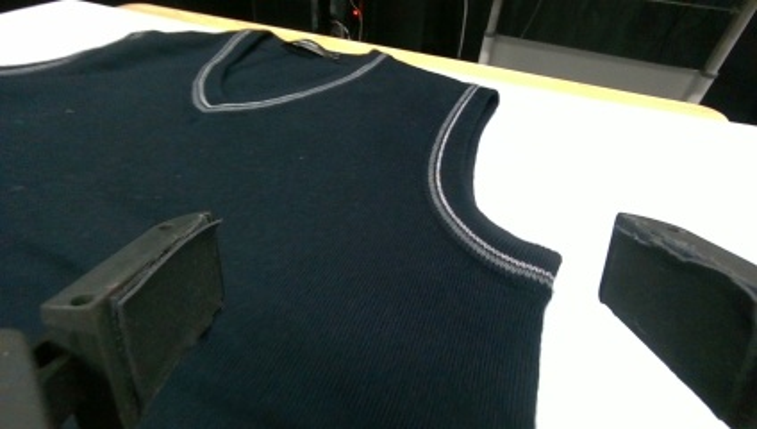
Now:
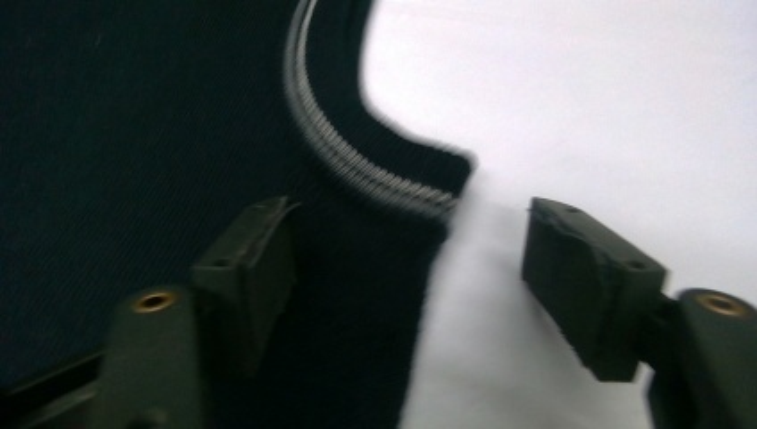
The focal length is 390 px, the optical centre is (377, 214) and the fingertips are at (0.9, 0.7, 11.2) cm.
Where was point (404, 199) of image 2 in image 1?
[524, 271]
